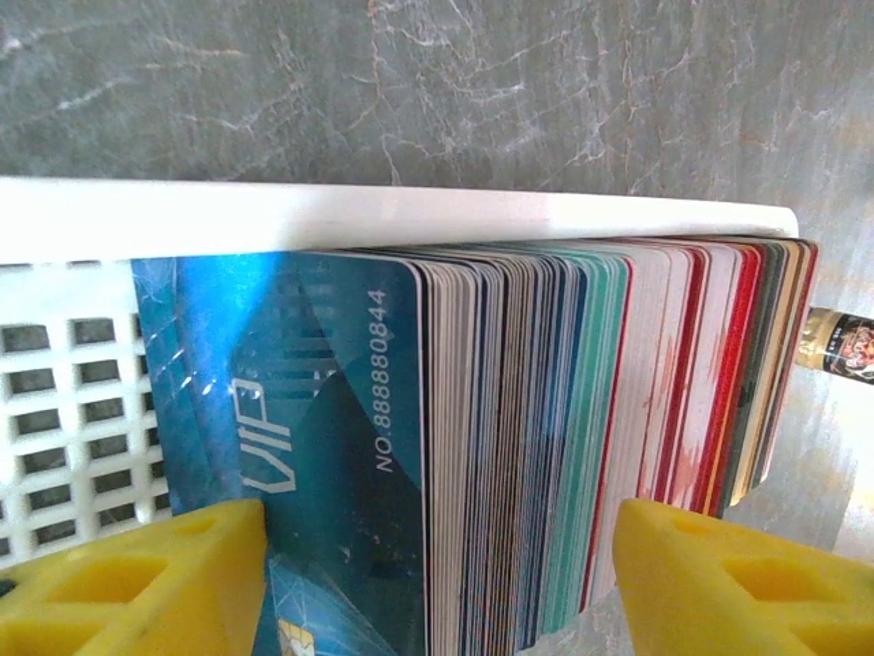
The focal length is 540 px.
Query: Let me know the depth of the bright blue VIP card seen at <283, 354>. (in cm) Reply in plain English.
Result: Close to 8.1 cm.
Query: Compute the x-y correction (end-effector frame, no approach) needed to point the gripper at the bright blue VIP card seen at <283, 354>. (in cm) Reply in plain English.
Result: 2.5 cm left and 3.3 cm up in the tool frame.
